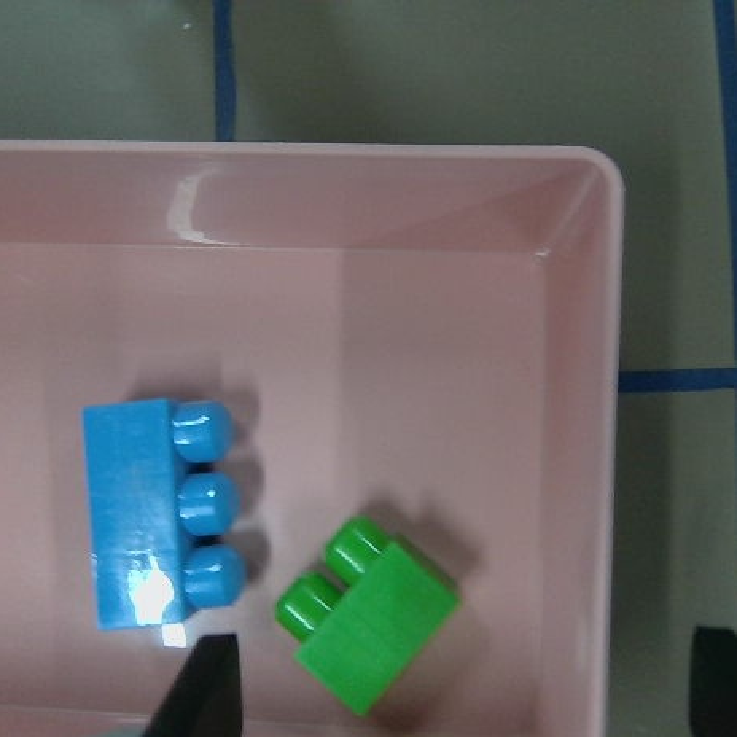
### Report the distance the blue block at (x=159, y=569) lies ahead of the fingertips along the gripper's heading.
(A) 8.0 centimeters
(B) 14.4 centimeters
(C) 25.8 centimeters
(B)

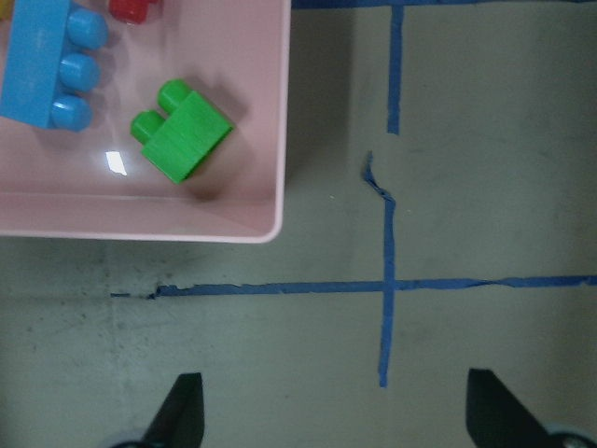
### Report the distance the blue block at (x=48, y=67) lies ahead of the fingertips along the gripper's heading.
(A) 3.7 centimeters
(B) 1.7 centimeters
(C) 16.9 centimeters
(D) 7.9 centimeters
(C)

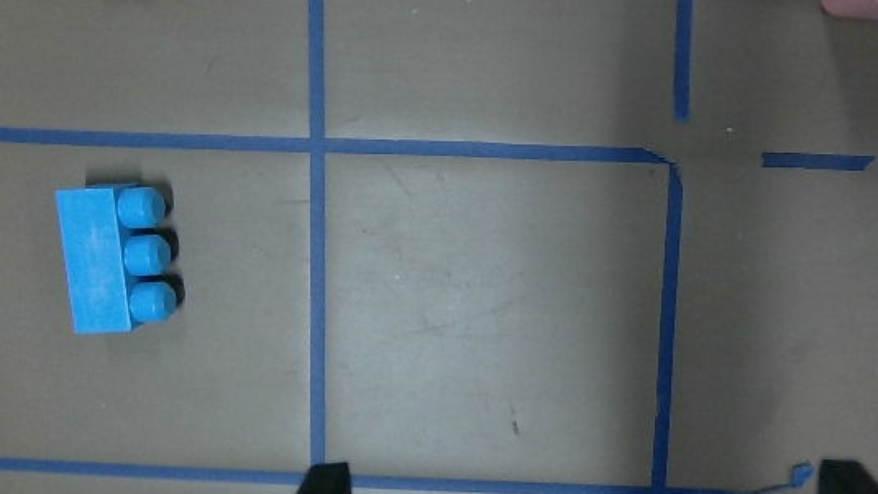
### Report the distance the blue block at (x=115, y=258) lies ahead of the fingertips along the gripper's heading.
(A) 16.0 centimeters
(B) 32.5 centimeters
(B)

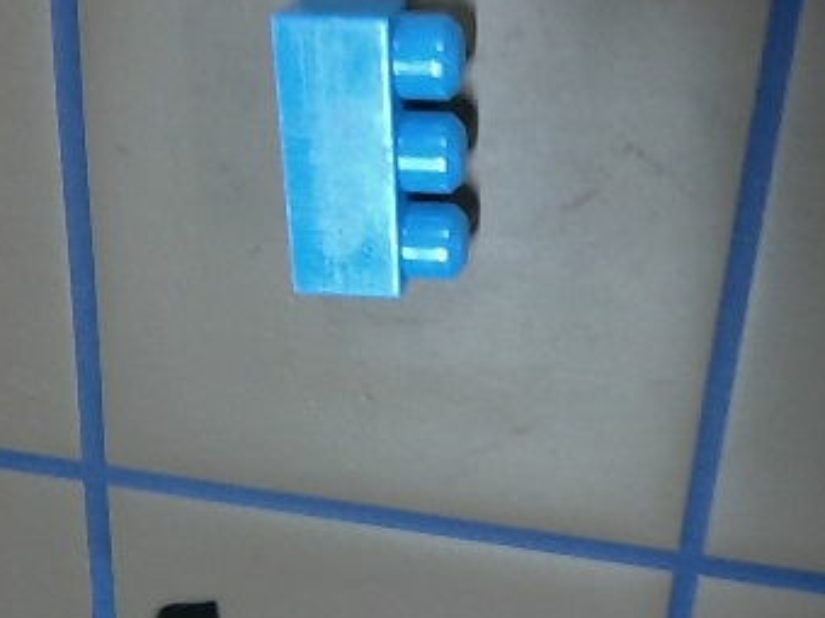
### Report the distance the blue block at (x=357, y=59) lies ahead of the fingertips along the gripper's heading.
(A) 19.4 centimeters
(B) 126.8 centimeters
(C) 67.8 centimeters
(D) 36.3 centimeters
(A)

